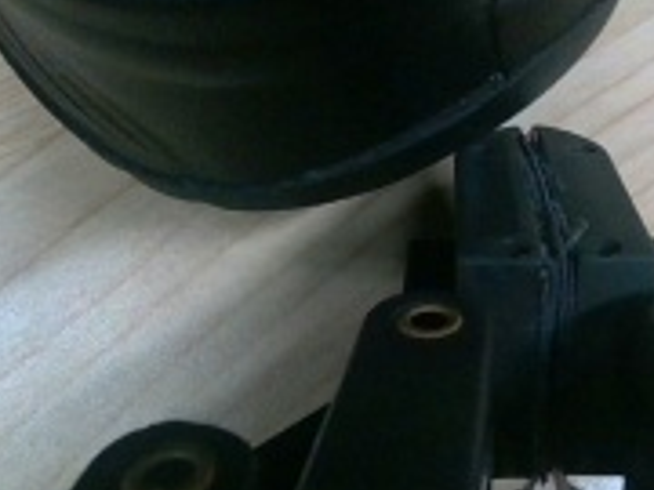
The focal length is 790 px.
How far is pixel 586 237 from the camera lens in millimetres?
78

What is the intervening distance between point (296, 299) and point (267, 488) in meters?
0.05

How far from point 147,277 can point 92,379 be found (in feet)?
0.05

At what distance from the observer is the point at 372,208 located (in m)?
0.12

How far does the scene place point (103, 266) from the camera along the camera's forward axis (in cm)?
11.8

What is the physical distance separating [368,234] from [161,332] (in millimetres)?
32

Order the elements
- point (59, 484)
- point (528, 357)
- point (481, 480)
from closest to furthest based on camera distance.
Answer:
point (481, 480)
point (528, 357)
point (59, 484)

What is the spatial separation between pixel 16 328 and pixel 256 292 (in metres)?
0.03

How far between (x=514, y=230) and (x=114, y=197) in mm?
64

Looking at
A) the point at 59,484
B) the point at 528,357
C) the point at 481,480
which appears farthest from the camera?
the point at 59,484

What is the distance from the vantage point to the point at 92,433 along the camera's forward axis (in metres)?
0.11

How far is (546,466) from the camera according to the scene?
83 mm

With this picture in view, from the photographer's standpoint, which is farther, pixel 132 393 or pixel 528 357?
pixel 132 393

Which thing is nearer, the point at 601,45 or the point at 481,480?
the point at 481,480

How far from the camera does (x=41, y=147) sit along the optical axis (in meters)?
0.12

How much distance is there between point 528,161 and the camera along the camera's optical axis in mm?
91

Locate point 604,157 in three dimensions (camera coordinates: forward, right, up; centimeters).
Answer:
(9.0, 3.3, 1.0)

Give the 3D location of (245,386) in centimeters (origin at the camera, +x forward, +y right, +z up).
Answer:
(11.3, -1.1, -1.9)

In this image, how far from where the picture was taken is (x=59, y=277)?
0.12 m

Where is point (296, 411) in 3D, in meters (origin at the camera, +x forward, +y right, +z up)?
(0.112, -0.004, -0.022)

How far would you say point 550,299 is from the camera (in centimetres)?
7.6

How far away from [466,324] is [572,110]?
59 mm

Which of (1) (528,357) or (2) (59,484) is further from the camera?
(2) (59,484)
